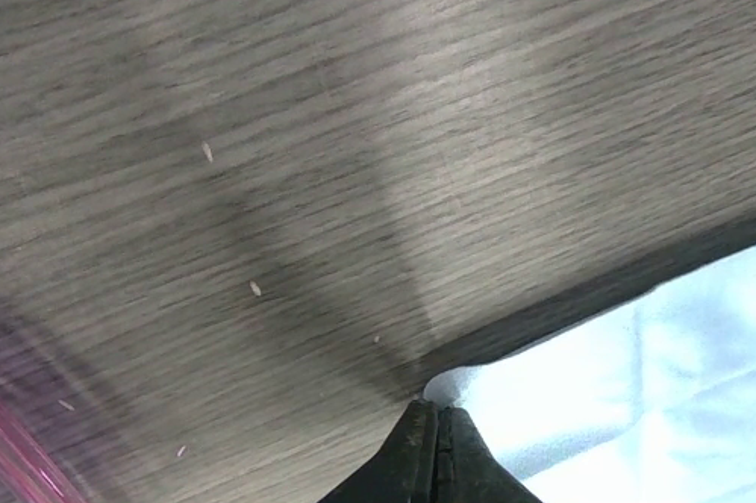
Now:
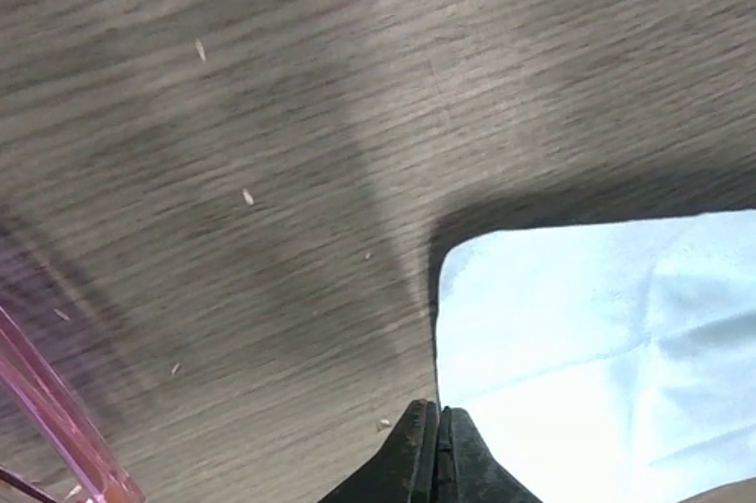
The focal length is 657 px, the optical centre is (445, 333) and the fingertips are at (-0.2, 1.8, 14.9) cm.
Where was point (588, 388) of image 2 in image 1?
[594, 463]
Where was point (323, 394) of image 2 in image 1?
[330, 469]
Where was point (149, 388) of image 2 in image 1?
[154, 470]
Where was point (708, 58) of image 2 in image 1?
[726, 138]
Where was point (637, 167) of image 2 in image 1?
[651, 244]
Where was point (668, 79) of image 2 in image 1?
[686, 160]
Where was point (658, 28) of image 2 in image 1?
[676, 112]
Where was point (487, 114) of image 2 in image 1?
[499, 201]
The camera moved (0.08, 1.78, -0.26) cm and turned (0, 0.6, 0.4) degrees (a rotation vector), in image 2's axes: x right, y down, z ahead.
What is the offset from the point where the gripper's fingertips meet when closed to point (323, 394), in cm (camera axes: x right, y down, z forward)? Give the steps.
Same point in image 1: (330, 469)
Lens distortion: small
With the camera's turn undone = (330, 469) rotated by (0, -0.6, -0.4) degrees = (324, 470)
Disparity in y = 470 - 394 = 76 px
Pixels from centre = 470 - 333 = 137 px
Depth = (focal length * move down - pixels from centre * move ahead) / disparity = (657 * 1.78 - 137 * (-0.26)) / 76 = (1169.46 - (-35.62)) / 76 = 1205.08 / 76 = 15.9 cm
Right of the camera = (x - centre x) * depth / focal length = (323 - 445) * 15.9 / 657 = -3.0 cm
Down from the camera = (y - centre y) * depth / focal length = (394 - 333) * 15.9 / 657 = 1.5 cm
From the fingertips = (right, down, depth) - fingertips = (-3.0, 1.5, 15.9) - (-0.2, 1.8, 14.9) = (-2.8, -0.3, 1.0) cm
Would closing now pinch that exact spot? maybe
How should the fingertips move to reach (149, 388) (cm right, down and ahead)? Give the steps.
Same point in image 1: (154, 470)
Lens distortion: small
With the camera's turn undone = (154, 470) rotated by (0, -0.6, -0.4) degrees = (147, 473)
Disparity in y = 473 - 388 = 85 px
Pixels from centre = 473 - 333 = 140 px
Depth = (focal length * move down - pixels from centre * move ahead) / disparity = (657 * 1.78 - 140 * (-0.26)) / 85 = (1169.46 - (-36.4)) / 85 = 1205.86 / 85 = 14.2 cm
Right of the camera = (x - centre x) * depth / focal length = (149 - 445) * 14.2 / 657 = -6.4 cm
Down from the camera = (y - centre y) * depth / focal length = (388 - 333) * 14.2 / 657 = 1.2 cm
From the fingertips = (right, down, depth) - fingertips = (-6.4, 1.2, 14.2) - (-0.2, 1.8, 14.9) = (-6.2, -0.6, -0.7) cm
Would closing now pinch that exact spot? no
